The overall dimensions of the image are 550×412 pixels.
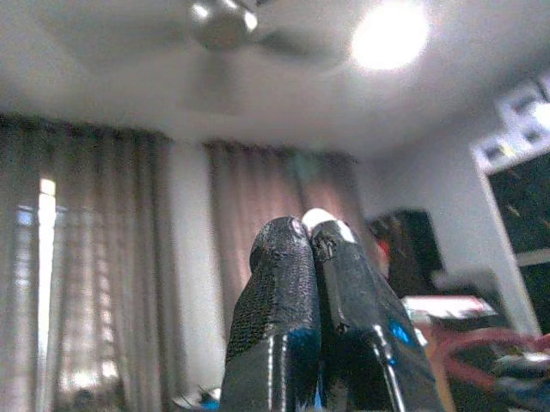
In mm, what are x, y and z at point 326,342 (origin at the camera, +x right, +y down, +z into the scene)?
(9, 24, 63)

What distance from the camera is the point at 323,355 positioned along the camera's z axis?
63mm

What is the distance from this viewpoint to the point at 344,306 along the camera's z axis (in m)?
0.06

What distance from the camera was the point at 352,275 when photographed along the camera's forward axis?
6.6 centimetres

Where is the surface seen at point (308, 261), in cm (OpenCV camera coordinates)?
(0.6, 1.1, 7.0)

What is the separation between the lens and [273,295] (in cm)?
6.4

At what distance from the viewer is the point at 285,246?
0.233ft

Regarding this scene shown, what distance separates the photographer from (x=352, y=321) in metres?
0.06

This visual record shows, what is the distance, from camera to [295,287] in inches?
2.56

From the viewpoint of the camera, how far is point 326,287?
0.222ft

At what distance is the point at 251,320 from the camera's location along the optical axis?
63 mm

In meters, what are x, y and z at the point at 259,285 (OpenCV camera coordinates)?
(-0.003, 0.015, 0.067)
